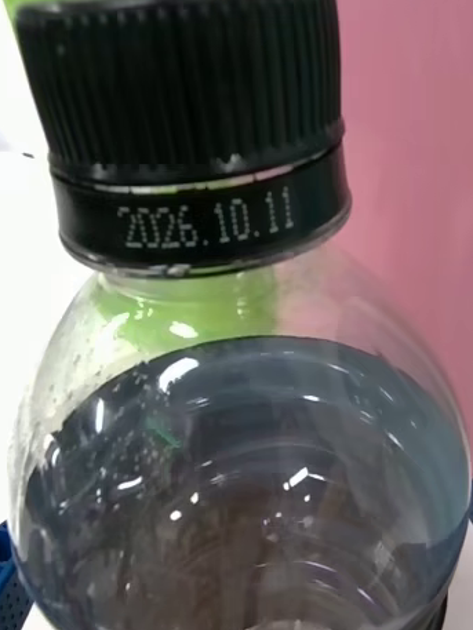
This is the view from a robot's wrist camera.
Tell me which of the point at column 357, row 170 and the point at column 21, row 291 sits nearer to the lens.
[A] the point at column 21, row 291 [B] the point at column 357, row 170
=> B
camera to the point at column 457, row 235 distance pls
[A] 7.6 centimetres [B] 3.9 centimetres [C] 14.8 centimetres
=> C
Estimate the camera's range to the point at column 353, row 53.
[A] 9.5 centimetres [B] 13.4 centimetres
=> B
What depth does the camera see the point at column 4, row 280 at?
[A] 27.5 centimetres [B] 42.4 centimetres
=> B
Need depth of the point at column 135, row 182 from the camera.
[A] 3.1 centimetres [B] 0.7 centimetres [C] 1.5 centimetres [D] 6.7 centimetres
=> D
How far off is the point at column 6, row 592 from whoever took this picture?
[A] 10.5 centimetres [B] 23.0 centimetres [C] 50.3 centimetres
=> A
